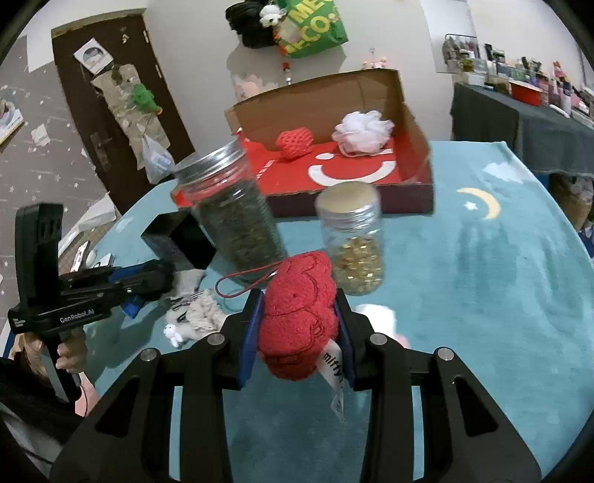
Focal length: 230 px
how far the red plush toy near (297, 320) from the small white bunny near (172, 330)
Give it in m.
0.142 meters
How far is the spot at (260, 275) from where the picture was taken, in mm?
196 millimeters
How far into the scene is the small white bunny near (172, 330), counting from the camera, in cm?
16.9 centimeters
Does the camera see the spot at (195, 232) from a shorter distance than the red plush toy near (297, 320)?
no
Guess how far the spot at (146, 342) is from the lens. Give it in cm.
18.6 centimeters
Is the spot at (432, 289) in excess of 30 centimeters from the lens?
no
